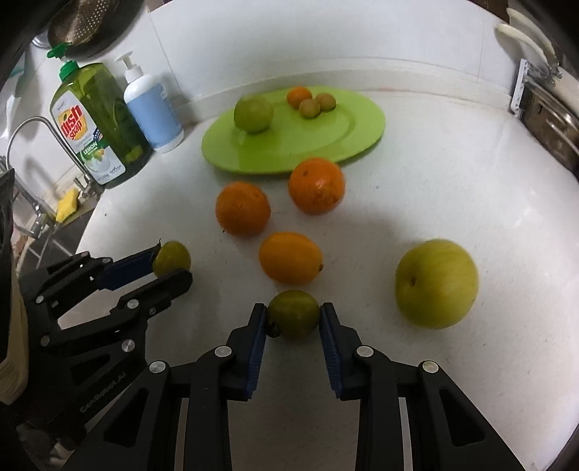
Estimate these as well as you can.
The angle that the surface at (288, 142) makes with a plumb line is 90°.
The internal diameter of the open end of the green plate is 0.20 m.
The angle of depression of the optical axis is 54°.
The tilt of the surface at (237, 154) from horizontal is 22°.
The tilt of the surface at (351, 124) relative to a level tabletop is 21°.
